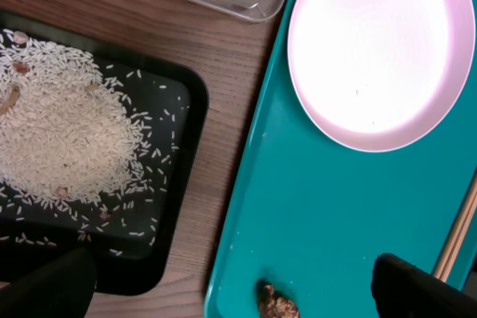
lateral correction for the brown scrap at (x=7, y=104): Left
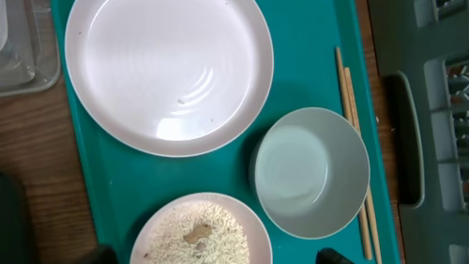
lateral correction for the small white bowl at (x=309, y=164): Right
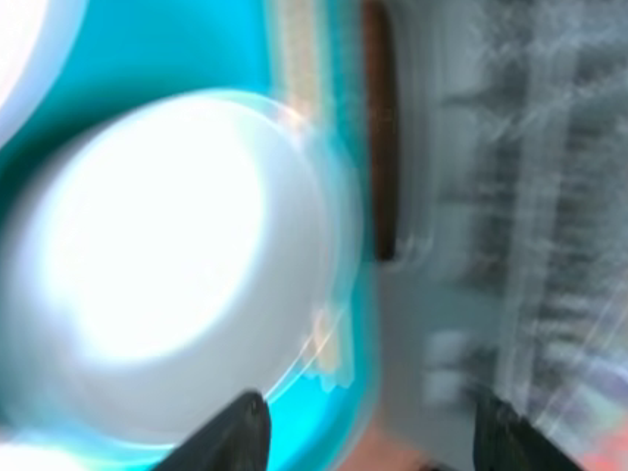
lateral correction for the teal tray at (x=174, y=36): Left
